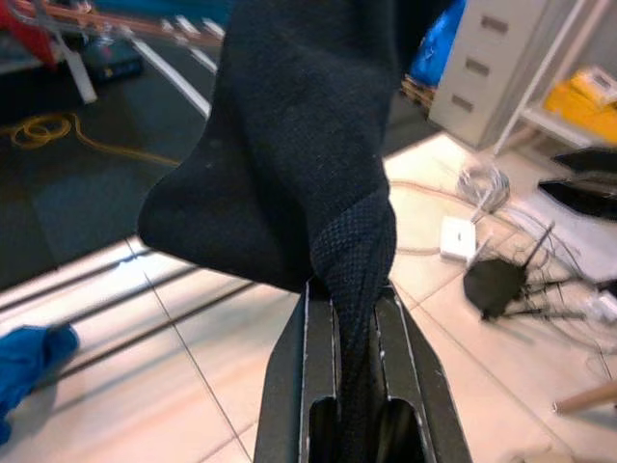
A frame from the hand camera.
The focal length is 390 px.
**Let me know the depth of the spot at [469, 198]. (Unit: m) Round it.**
1.35

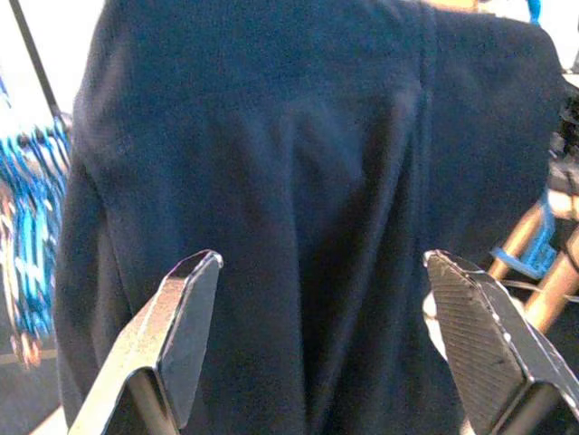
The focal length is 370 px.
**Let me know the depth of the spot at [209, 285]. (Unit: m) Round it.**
0.10

